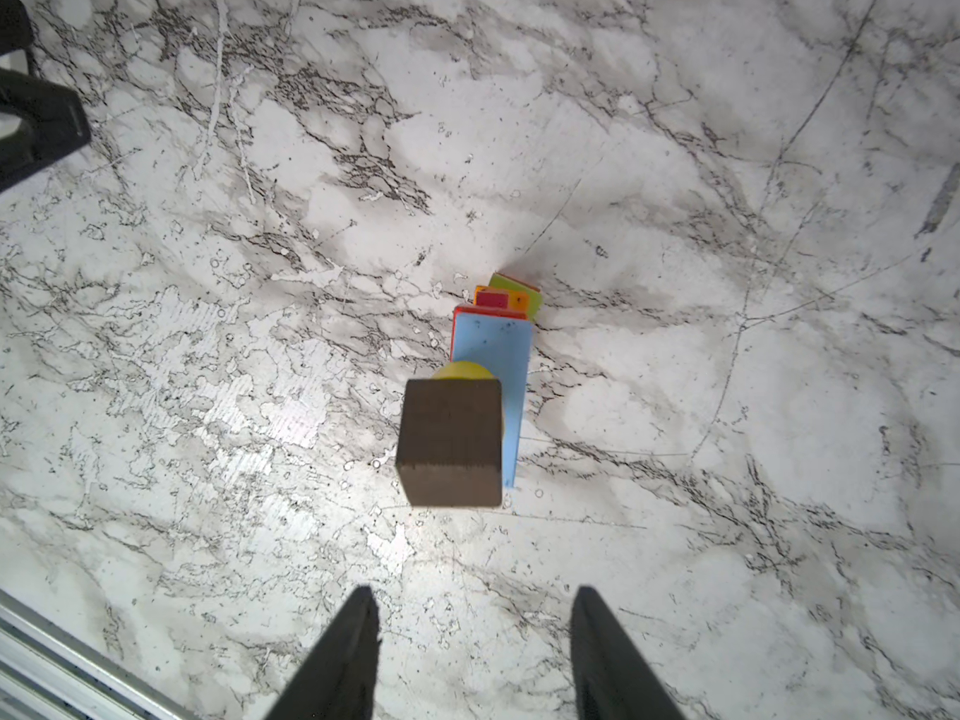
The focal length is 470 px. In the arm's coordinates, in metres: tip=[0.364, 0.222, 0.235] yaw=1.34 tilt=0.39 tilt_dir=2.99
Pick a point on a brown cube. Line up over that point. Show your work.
Brown cube: pixel (452, 441)
Where the gripper would land: (477, 513)
Gap right in the picture ≈ -0.006 m
Gap up in the picture ≈ 0.023 m
Picture right, in the arm's axes = (cos(yaw), sin(yaw)) = (cos(1.34), sin(1.34)) = (0.229, 0.973)
Picture up, in the arm's axes = (-sin(yaw), cos(yaw)) = (-0.973, 0.229)
Move = gap right × picture right + gap up × picture up = -0.006 × (0.229, 0.973) + 0.023 × (-0.973, 0.229) = (-0.024, -0.001) m
New position = tip + move = (0.364, 0.222) + (-0.024, -0.001) = (0.340, 0.221) m
Length of the move = √((-0.024)² + (-0.001)²) = 0.024 m
Lined up before moving (within 0.02 m)? 0.024 ≥ 0.02, so no
